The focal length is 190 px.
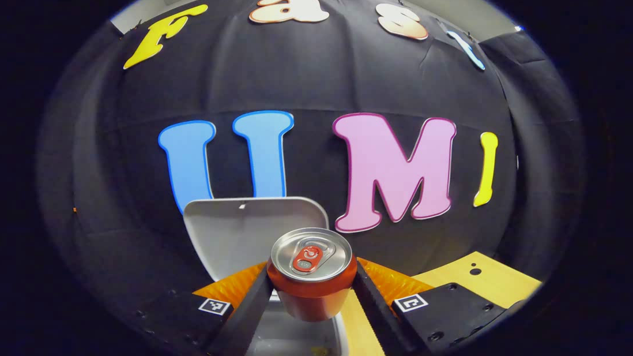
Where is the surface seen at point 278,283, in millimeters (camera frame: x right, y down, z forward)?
(-25, 80, 103)

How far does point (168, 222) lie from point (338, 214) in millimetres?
478

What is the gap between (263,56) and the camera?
326mm

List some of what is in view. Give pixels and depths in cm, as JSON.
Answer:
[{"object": "glossy metal pop can", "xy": [311, 283], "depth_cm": 9.6}]

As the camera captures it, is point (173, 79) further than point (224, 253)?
Yes

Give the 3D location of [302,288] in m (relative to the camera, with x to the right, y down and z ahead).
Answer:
(-0.008, 0.079, 0.096)

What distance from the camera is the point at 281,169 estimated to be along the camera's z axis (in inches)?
15.24

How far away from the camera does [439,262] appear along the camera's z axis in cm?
52.9

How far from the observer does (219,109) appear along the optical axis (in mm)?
344

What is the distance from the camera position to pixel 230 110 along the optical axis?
0.348 metres

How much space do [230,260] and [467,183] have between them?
663mm

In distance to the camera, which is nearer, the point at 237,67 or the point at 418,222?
the point at 237,67

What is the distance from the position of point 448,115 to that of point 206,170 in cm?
65.0

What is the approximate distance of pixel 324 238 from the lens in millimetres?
122

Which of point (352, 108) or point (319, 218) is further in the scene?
point (352, 108)

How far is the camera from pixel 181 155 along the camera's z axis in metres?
0.346

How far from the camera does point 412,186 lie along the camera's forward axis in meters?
0.426

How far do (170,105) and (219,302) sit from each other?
49.3 cm
